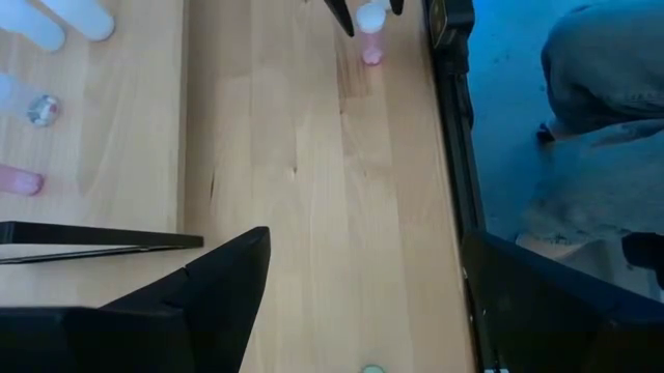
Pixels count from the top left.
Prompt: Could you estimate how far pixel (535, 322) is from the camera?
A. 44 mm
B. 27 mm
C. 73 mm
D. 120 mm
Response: C

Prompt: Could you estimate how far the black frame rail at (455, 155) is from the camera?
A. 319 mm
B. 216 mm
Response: A

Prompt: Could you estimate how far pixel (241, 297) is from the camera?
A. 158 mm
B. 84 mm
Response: B

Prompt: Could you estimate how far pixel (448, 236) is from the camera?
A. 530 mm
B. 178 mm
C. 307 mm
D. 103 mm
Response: C

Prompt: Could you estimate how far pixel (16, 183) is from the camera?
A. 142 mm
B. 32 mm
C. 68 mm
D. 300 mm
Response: D

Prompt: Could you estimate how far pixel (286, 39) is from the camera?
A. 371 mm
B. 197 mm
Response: A

